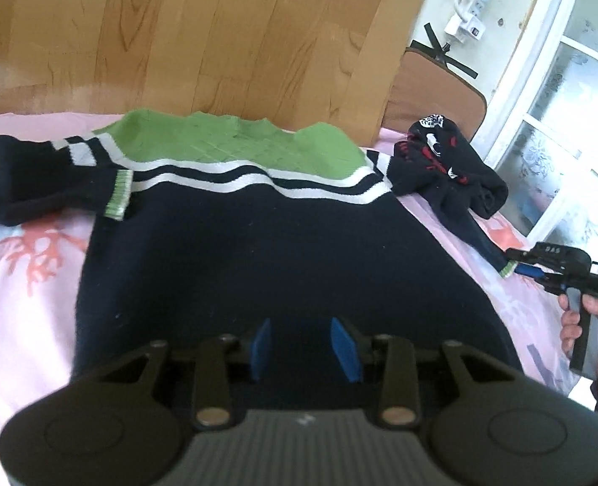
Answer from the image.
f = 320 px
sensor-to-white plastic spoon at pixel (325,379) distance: White plastic spoon not visible
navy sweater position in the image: (256,255)
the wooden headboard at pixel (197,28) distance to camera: 388 mm
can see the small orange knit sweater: NO
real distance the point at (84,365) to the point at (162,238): 115 mm
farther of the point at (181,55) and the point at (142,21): The point at (181,55)
